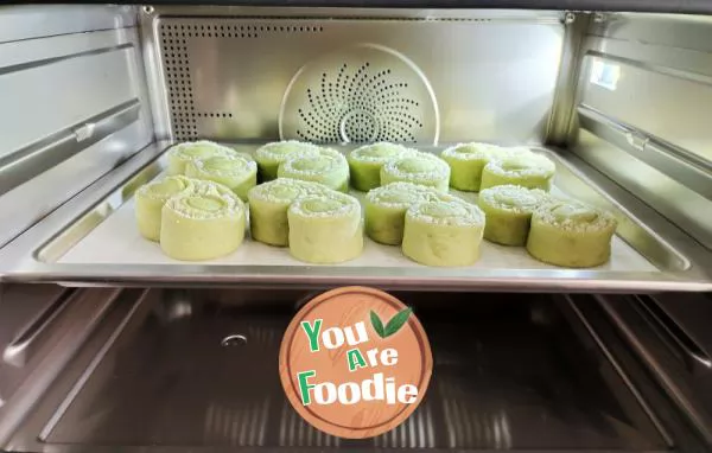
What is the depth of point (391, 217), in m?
0.323
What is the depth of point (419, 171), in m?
0.377
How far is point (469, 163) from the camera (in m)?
0.404
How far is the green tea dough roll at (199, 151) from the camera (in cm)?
39.2
